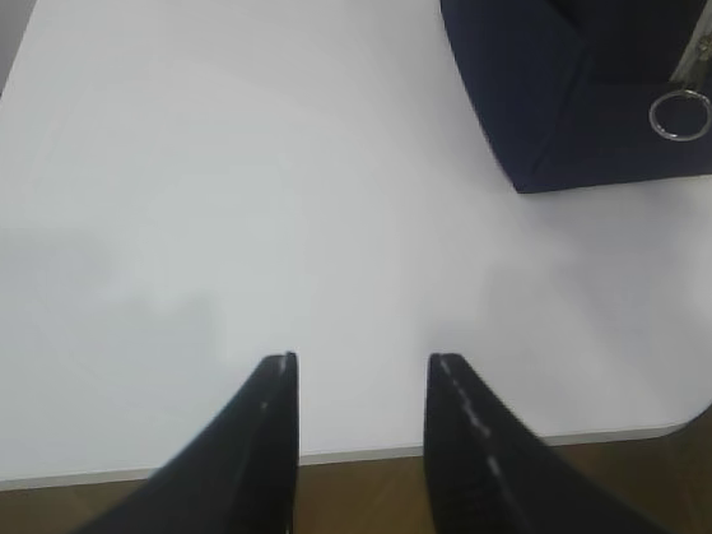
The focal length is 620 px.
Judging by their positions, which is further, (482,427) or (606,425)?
(606,425)

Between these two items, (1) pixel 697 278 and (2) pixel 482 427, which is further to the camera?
(1) pixel 697 278

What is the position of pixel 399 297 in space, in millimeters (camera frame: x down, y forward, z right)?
(18, 366, 25)

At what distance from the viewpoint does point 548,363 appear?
1.131ft

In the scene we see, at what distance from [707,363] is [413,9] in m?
0.349

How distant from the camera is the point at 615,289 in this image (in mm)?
371

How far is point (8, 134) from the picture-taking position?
43.2cm

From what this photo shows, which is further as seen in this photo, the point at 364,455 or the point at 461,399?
the point at 364,455

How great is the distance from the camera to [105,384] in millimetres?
335

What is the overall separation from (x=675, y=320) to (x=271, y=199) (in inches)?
9.88

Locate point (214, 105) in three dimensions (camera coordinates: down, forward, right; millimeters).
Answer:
(-118, 452, -103)

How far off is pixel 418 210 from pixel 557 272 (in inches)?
3.64

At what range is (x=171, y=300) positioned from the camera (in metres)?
0.363

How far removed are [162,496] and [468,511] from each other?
41mm

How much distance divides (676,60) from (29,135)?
0.406 m

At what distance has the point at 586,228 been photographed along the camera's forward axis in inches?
15.56

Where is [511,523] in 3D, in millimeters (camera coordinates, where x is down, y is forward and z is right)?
(27, 69, 17)

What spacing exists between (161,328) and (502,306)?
0.194 meters

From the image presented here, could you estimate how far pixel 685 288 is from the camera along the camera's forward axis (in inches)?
14.66

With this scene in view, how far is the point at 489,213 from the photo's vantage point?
1.317 ft

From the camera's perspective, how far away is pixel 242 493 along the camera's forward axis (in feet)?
0.243
